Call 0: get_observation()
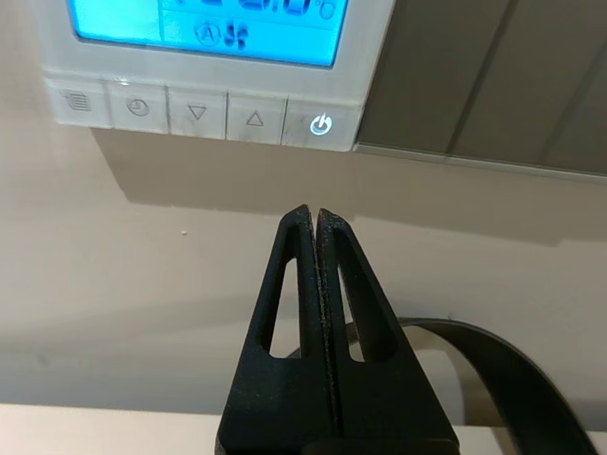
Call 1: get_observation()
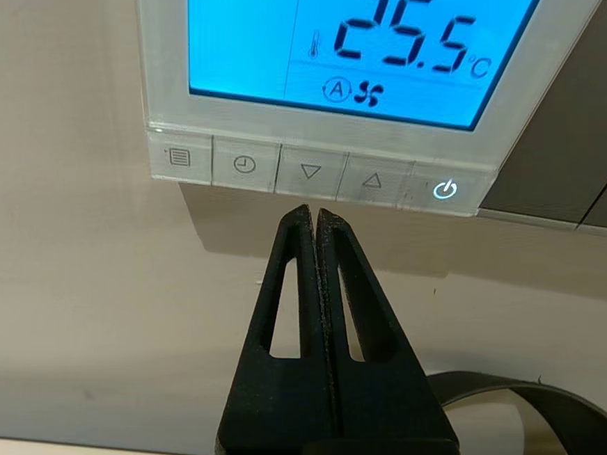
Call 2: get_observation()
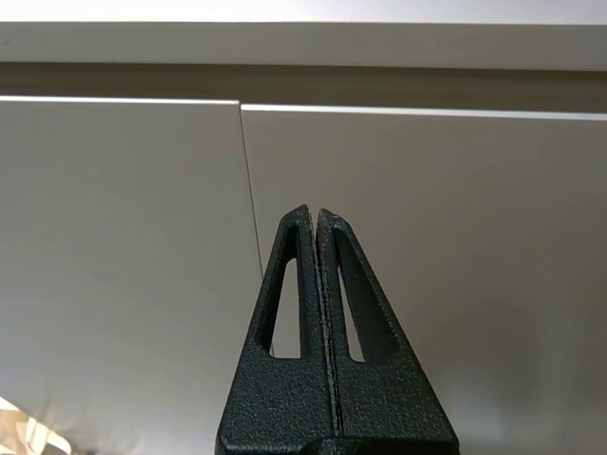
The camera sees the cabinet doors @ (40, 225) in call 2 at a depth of 0.344 m.
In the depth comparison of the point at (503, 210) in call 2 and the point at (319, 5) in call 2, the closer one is the point at (319, 5) in call 2.
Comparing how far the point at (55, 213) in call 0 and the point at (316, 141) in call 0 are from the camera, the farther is the point at (55, 213) in call 0.
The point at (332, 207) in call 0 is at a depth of 0.174 m.
